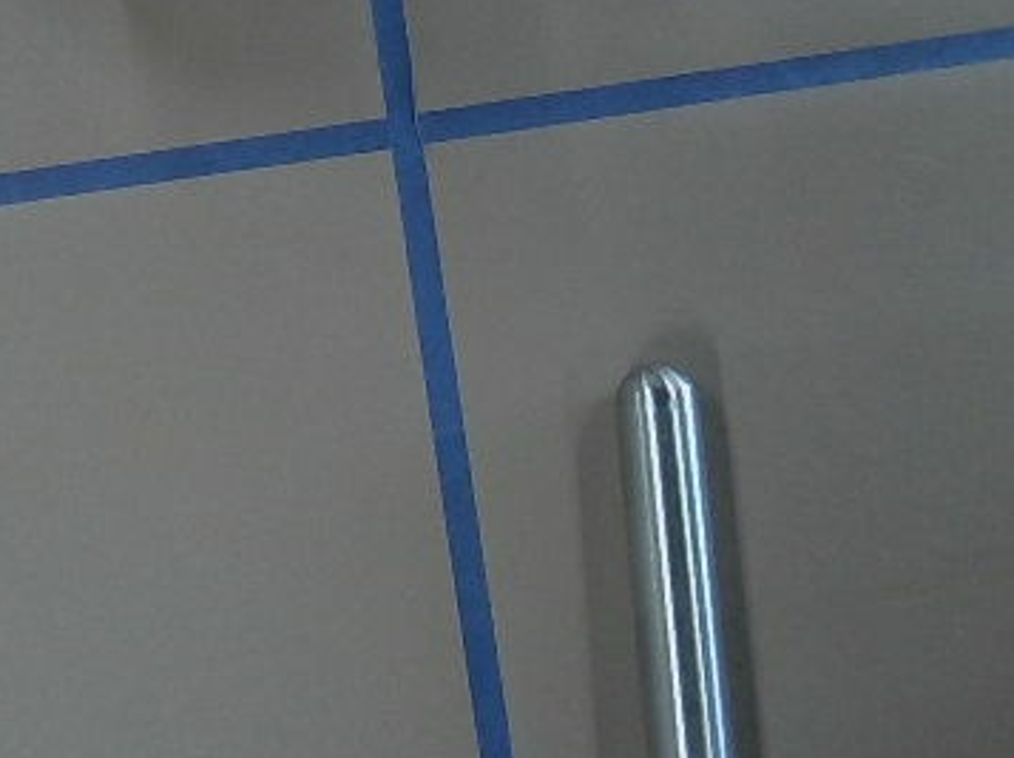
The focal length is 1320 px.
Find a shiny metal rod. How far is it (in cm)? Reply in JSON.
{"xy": [663, 421], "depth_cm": 38.4}
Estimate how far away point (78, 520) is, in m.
0.40
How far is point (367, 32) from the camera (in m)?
0.41
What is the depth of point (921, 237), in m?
0.40
